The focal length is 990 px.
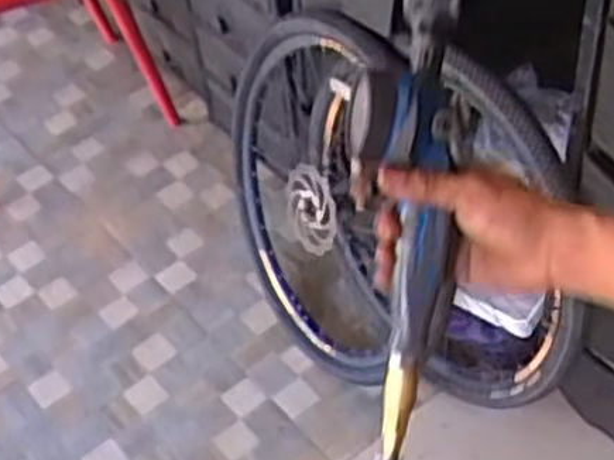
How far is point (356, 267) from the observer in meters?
1.871

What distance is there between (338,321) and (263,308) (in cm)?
15.1

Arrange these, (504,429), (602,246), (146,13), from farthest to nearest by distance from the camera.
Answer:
(146,13), (504,429), (602,246)

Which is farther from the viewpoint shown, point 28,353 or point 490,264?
point 28,353

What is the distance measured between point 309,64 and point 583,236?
4.113 feet

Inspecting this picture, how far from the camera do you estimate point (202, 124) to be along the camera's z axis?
91.42 inches

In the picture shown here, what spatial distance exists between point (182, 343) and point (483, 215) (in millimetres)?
1343

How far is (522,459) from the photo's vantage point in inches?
70.19

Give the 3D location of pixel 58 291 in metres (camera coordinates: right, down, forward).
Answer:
(-0.514, 0.129, 2.074)

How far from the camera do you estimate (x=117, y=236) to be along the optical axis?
2135mm

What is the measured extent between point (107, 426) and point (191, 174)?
649 millimetres

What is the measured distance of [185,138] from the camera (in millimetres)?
2308

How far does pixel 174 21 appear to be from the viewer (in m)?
2.329

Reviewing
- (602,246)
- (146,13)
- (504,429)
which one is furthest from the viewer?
(146,13)

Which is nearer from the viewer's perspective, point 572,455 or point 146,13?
point 572,455

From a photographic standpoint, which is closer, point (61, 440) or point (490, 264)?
point (490, 264)

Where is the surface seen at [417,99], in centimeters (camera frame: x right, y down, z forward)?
(7.0, -8.2, 63.2)

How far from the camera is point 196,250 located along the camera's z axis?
6.716ft

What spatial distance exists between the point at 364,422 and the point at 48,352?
638mm

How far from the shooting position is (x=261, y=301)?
6.462ft

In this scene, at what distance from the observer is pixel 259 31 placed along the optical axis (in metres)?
1.894

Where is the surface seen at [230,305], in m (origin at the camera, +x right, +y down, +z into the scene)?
(-0.150, 0.150, 1.960)

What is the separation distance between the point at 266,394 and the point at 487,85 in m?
0.739
